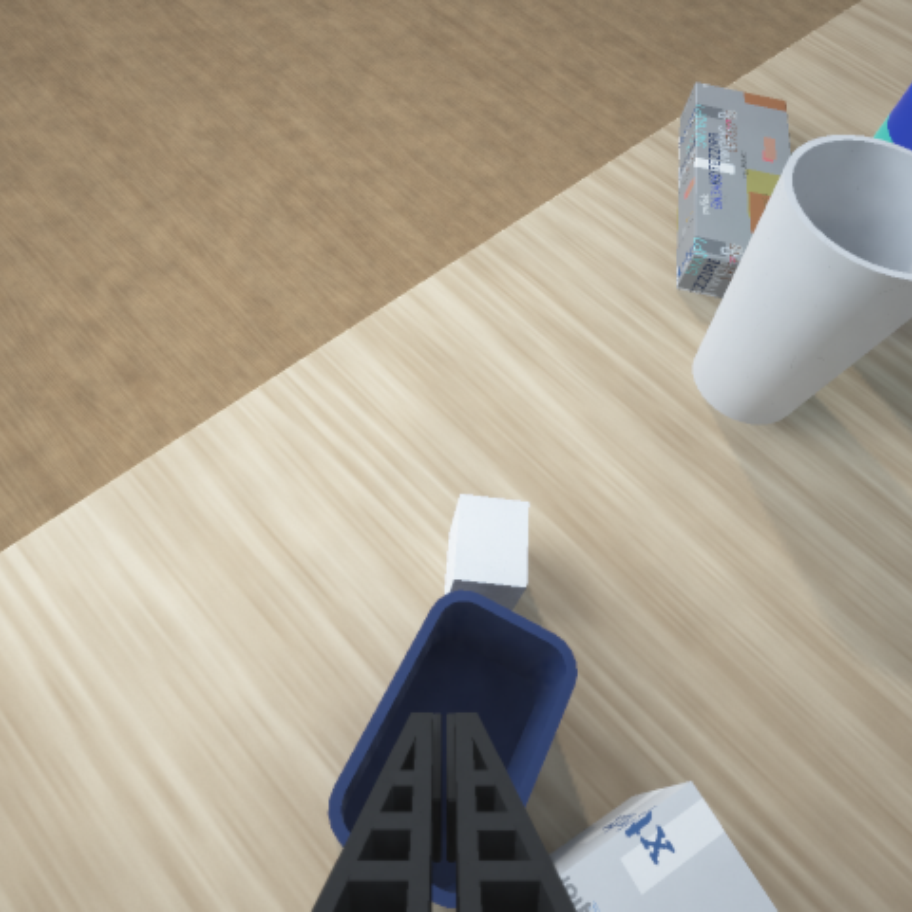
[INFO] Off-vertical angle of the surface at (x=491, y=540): 90°
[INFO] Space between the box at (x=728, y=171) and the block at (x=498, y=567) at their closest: 173 millimeters
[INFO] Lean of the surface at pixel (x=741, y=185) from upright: 90°
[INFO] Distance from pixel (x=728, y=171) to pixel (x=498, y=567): 272 millimeters
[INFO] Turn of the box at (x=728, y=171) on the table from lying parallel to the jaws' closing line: 80°
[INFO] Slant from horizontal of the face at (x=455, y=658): 0°
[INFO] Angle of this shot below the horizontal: 60°
